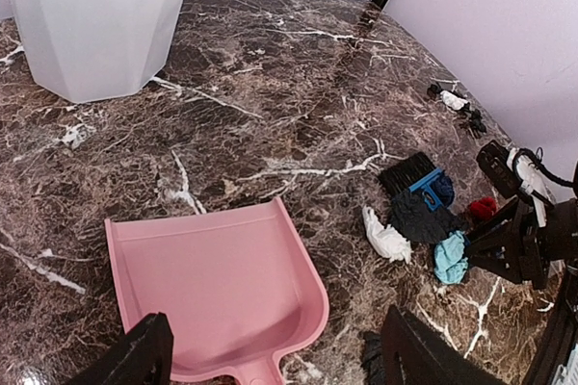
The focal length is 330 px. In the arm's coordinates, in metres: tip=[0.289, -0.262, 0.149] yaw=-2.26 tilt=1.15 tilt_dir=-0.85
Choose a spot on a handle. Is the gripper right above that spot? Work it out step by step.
Handle: at (262, 371)
Where the gripper would land: (209, 361)
Offset right in the image ≈ 0.029 m
Offset up in the image ≈ -0.006 m
Image right, in the arm's axes = (cos(yaw), sin(yaw)) = (cos(-2.26), sin(-2.26)) = (-0.636, -0.772)
Image up, in the arm's axes = (-sin(yaw), cos(yaw)) = (0.772, -0.636)
Move = offset right · image right + offset up · image up = 0.029 · (-0.636, -0.772) + (-0.006) · (0.772, -0.636) = (-0.023, -0.019) m
Goal = tip + move = (0.289, -0.262) + (-0.023, -0.019) = (0.266, -0.281) m
Length of the move = √((-0.023)² + (-0.019)²) = 0.030 m
Lined up (within 0.02 m)? 0.030 ≥ 0.02, so no
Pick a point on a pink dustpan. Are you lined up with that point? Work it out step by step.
Pink dustpan: at (232, 278)
Where the gripper would land: (209, 361)
Offset right in the image ≈ 0.013 m
Offset up in the image ≈ 0.064 m
Image right, in the arm's axes = (cos(yaw), sin(yaw)) = (cos(-2.26), sin(-2.26)) = (-0.636, -0.772)
Image up, in the arm's axes = (-sin(yaw), cos(yaw)) = (0.772, -0.636)
Move = offset right · image right + offset up · image up = 0.013 · (-0.636, -0.772) + 0.064 · (0.772, -0.636) = (0.041, -0.051) m
Goal = tip + move = (0.289, -0.262) + (0.041, -0.051) = (0.330, -0.313) m
Length of the move = √(0.041² + (-0.051)²) = 0.065 m
Lined up (within 0.02 m)? 0.065 ≥ 0.02, so no
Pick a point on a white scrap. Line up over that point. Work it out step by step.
White scrap: at (386, 240)
Where the gripper would land: (209, 361)
Offset right in the image ≈ 0.146 m
Offset up in the image ≈ 0.104 m
Image right, in the arm's axes = (cos(yaw), sin(yaw)) = (cos(-2.26), sin(-2.26)) = (-0.636, -0.772)
Image up, in the arm's axes = (-sin(yaw), cos(yaw)) = (0.772, -0.636)
Move = offset right · image right + offset up · image up = 0.146 · (-0.636, -0.772) + 0.104 · (0.772, -0.636) = (-0.013, -0.179) m
Goal = tip + move = (0.289, -0.262) + (-0.013, -0.179) = (0.276, -0.441) m
Length of the move = √((-0.013)² + (-0.179)²) = 0.179 m
Lined up before moving (within 0.02 m)? 0.179 ≥ 0.02, so no
